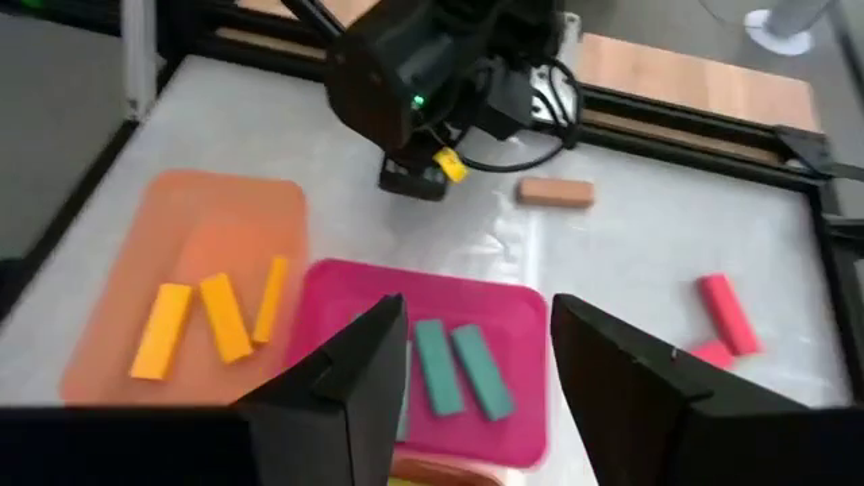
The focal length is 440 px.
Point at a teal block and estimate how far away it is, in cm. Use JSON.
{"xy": [473, 350], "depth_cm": 36.8}
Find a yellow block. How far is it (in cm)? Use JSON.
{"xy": [151, 363], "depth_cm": 33.8}
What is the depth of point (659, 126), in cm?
52.9
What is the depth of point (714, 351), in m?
0.390
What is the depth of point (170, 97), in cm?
48.5
